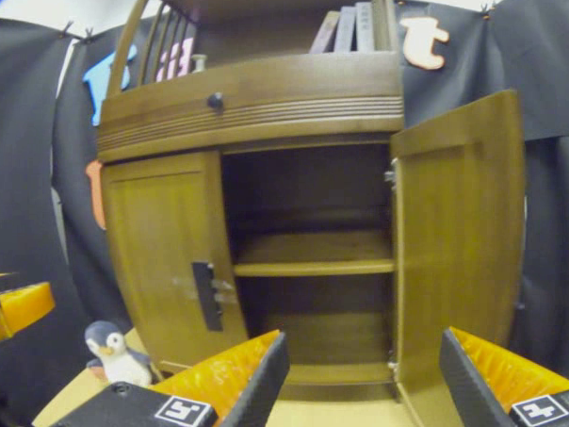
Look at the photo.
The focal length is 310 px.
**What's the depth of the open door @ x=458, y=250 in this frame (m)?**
0.23

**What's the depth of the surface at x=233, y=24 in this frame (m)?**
0.79

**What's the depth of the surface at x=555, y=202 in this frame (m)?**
0.66

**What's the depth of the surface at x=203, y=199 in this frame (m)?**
0.48

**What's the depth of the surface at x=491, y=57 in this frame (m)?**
0.84

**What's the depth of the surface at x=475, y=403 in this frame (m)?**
0.07

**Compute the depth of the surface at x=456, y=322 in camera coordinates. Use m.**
0.23

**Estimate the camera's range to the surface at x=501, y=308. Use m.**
0.15

